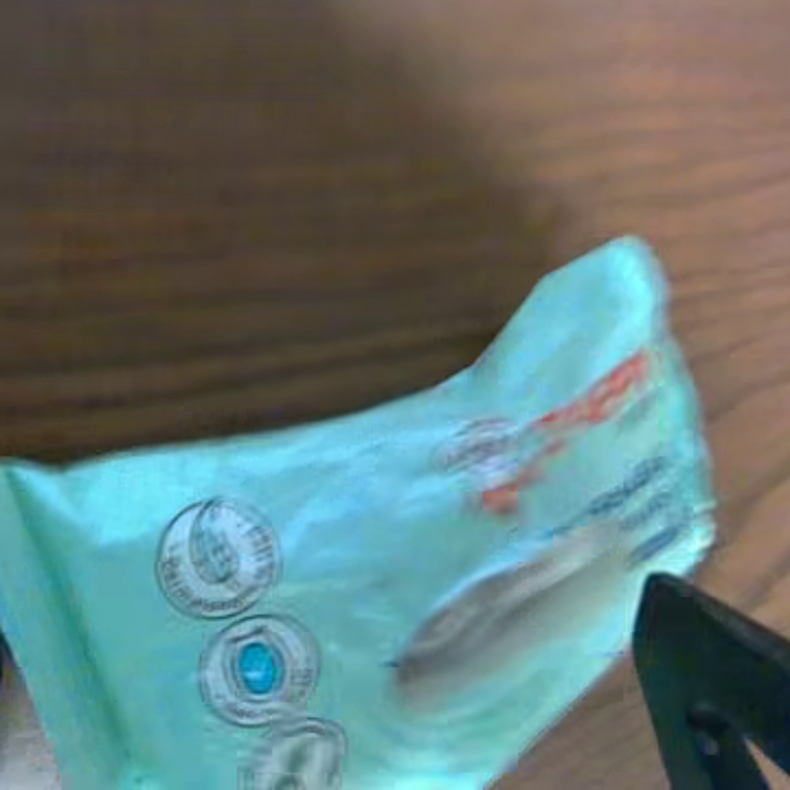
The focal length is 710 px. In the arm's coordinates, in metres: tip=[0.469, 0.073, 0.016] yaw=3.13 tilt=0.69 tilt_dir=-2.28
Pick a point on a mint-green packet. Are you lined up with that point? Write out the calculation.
Mint-green packet: pixel (352, 593)
Where the gripper would land, going straight down: (299, 653)
Gap right in the picture ≈ 0.005 m
Gap up in the picture ≈ 0.009 m
Picture right, in the arm's axes = (cos(yaw), sin(yaw)) = (cos(3.13), sin(3.13)) = (-1.000, 0.012)
Picture up, in the arm's axes = (-sin(yaw), cos(yaw)) = (-0.012, -1.000)
Move = gap right · picture right + gap up · picture up = 0.005 · (-1.000, 0.012) + 0.009 · (-0.012, -1.000) = (-0.005, -0.009) m
Target = tip + move = (0.469, 0.073) + (-0.005, -0.009) = (0.464, 0.064) m
Distance to move = √((-0.005)² + (-0.009)²) = 0.010 m
Lined up (within 0.02 m)? 0.010 < 0.02, so yes
